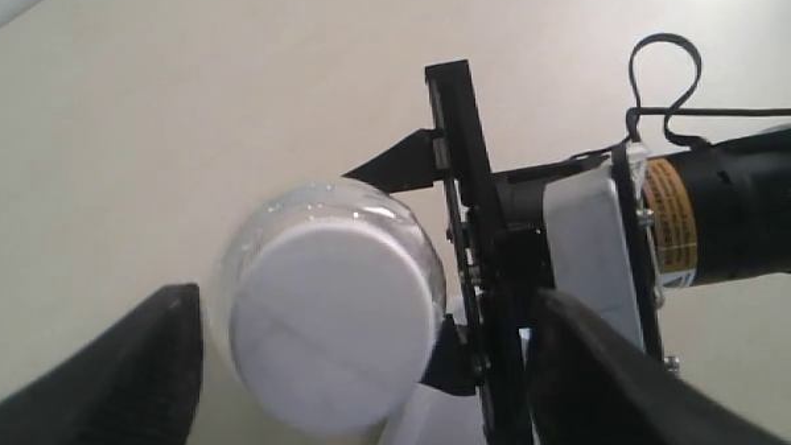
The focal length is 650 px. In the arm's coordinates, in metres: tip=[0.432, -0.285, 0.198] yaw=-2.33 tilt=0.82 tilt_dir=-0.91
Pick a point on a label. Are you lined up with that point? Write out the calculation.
Label: pixel (675, 227)
Where the gripper would land if lowered vertically: (374, 335)
Gap right in the image ≈ 0.132 m
Gap up in the image ≈ 0.063 m
Image right, in the arm's axes = (cos(yaw), sin(yaw)) = (cos(-2.33), sin(-2.33)) = (-0.688, -0.725)
Image up, in the arm's axes = (-sin(yaw), cos(yaw)) = (0.725, -0.688)
Move = gap right × image right + gap up × image up = 0.132 × (-0.688, -0.725) + 0.063 × (0.725, -0.688) = (-0.045, -0.139) m
Goal = tip + move = (0.432, -0.285) + (-0.045, -0.139) = (0.387, -0.424) m
Length of the move = √((-0.045)² + (-0.139)²) = 0.146 m
Lined up (within 0.02 m)? 0.146 ≥ 0.02, so no
